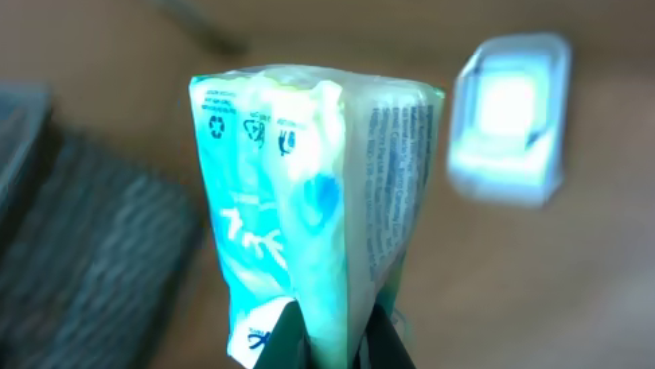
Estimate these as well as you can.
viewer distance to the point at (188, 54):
36.1 inches
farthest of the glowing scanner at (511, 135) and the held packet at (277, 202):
The glowing scanner
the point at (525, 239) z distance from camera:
15.9 inches
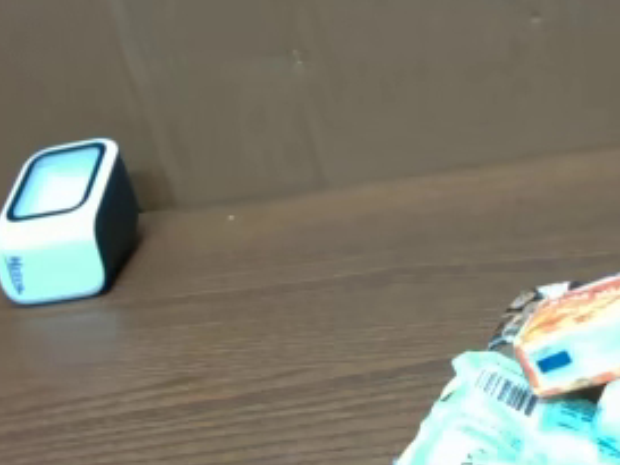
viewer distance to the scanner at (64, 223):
22.2 inches
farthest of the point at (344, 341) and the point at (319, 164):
The point at (319, 164)
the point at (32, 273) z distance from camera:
22.5 inches
